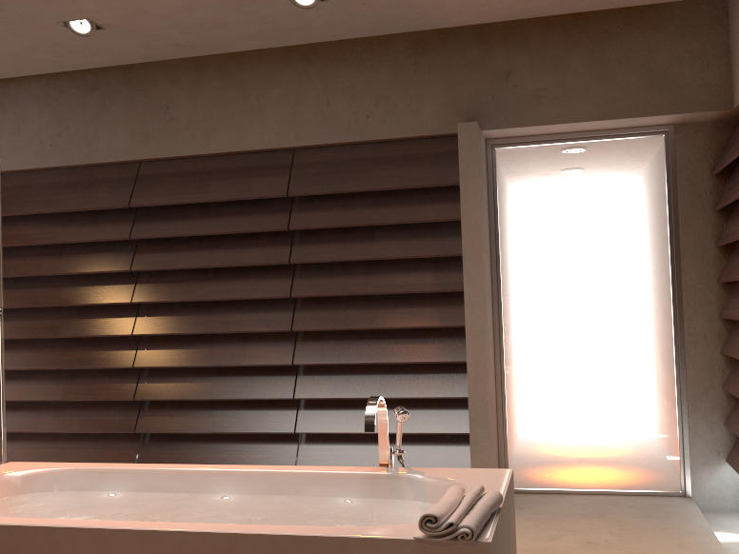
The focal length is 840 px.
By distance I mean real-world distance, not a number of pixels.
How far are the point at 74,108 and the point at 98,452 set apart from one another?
2.09 meters

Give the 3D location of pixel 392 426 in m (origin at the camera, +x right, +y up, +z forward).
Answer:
(0.13, -0.81, 4.57)

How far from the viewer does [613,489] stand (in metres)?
4.64

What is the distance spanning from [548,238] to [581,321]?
1.62 ft

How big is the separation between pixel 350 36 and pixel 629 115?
1509 millimetres

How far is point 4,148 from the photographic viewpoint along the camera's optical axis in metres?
5.23

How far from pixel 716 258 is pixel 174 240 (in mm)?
3031

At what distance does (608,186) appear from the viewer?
4689mm

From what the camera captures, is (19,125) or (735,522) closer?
(735,522)

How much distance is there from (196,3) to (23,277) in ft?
7.50

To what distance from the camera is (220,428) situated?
479cm

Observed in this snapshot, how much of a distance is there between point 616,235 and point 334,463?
6.53 feet

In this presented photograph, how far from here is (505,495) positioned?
2540 mm

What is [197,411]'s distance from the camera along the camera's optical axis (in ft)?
16.0

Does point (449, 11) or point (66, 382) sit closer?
point (449, 11)

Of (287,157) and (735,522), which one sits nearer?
(735,522)

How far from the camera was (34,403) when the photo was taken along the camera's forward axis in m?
5.15

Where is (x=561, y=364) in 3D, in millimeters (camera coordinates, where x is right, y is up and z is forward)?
(1066, -485, 4724)

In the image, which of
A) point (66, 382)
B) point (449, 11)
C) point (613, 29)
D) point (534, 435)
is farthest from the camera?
point (66, 382)

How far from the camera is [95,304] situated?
16.4ft

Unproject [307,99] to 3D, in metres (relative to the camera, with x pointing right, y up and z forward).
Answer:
(-0.35, 1.01, 4.79)

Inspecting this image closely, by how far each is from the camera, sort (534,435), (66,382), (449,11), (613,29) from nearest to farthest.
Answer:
(449,11)
(613,29)
(534,435)
(66,382)

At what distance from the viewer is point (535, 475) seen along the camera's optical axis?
4.74m
